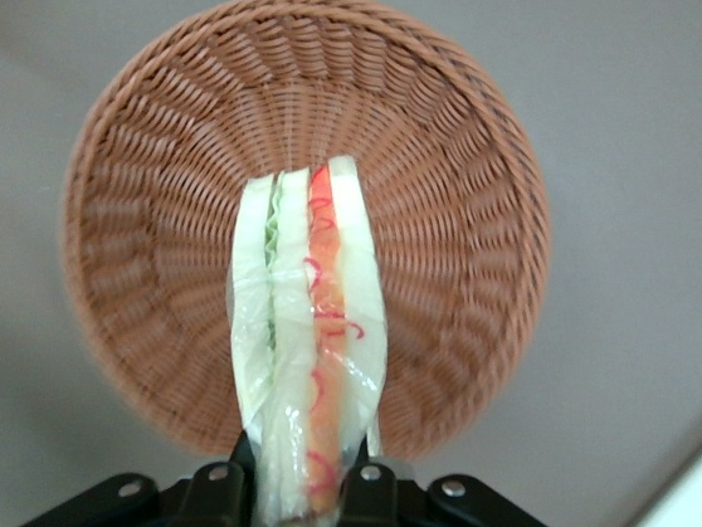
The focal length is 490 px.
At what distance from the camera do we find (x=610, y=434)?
0.353 meters

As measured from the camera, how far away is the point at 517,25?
1.054ft

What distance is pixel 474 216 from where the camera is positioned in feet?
1.039

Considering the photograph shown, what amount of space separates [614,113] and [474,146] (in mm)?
110

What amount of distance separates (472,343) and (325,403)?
18.5 cm

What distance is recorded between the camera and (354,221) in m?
0.180

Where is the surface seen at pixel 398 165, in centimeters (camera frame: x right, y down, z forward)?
(3.0, -6.3, 31.7)

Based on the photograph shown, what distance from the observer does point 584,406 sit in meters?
0.351

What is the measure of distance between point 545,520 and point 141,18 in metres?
0.462

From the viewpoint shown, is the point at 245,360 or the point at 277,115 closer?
the point at 245,360

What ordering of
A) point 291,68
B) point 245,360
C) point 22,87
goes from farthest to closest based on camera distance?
point 22,87 → point 291,68 → point 245,360

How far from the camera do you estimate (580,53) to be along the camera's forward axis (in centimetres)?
32.1

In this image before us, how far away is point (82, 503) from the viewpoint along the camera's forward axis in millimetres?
101

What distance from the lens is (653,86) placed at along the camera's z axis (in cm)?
32.2

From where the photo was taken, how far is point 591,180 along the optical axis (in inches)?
13.02

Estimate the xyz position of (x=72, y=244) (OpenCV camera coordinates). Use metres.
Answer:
(-0.172, -0.012, 0.297)

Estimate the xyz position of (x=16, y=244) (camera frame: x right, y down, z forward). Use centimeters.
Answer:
(-24.5, -1.4, 35.3)

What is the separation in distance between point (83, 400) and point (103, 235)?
142 millimetres

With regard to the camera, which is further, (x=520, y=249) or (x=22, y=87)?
(x=22, y=87)

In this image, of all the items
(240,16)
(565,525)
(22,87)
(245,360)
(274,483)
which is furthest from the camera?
(565,525)

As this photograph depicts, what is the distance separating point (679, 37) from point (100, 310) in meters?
0.411

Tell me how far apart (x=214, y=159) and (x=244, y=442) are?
235 millimetres
